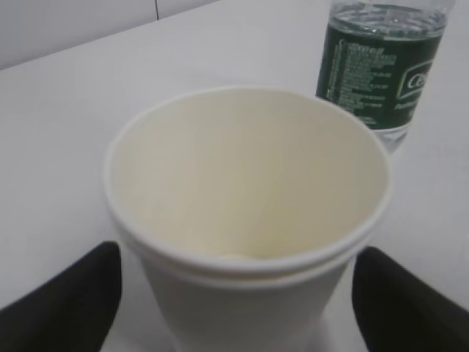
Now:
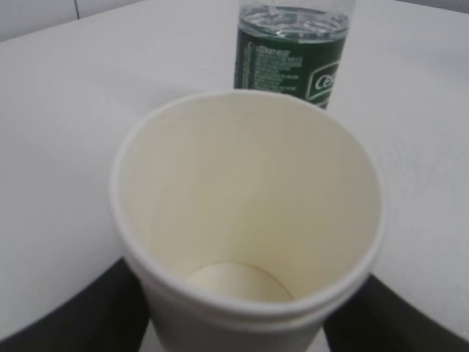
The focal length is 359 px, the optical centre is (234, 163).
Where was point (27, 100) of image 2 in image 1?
[118, 94]
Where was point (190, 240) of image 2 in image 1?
[284, 229]
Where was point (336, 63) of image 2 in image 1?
[430, 62]
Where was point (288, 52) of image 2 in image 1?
[382, 50]
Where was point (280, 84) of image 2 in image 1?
[370, 82]
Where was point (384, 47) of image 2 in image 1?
[467, 47]
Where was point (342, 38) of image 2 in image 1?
[438, 36]
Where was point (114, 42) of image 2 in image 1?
[191, 42]
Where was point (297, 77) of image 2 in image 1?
[390, 75]
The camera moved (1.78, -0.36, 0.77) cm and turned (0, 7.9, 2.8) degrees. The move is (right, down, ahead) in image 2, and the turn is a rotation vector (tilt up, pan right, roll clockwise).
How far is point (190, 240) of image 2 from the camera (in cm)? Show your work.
Same point in image 1: (284, 229)
Lens distortion: small
Without the rotation = (284, 229) rotated by (0, -7.9, -2.8) degrees = (237, 227)
Parallax in x = 237 - 190 = 47 px
Pixels from centre = 237 - 234 = 3 px
Depth = (focal length · move right - pixels from centre · move ahead) / parallax = (359 · 1.78 - 3 · 0.77) / 47 = (639.02 - 2.31) / 47 = 636.71 / 47 = 13.5 cm
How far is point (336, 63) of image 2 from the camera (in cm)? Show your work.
Same point in image 1: (430, 62)
Lens distortion: small
Without the rotation = (430, 62) rotated by (0, -7.9, -2.8) degrees = (365, 60)
Parallax in x = 365 - 336 = 29 px
Pixels from centre = 365 - 234 = 131 px
Depth = (focal length · move right - pixels from centre · move ahead) / parallax = (359 · 1.78 - 131 · 0.77) / 29 = (639.02 - 100.87) / 29 = 538.15 / 29 = 18.6 cm
